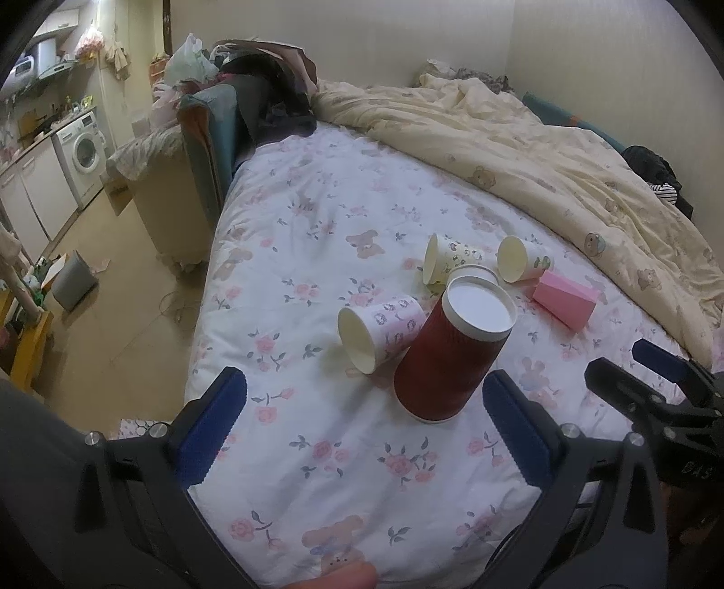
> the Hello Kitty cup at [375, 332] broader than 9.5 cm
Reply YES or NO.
NO
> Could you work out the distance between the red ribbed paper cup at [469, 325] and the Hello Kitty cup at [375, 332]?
9.2 cm
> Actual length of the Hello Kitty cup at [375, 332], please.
8.7 cm
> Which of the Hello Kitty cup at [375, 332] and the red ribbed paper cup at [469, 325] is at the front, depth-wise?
The red ribbed paper cup
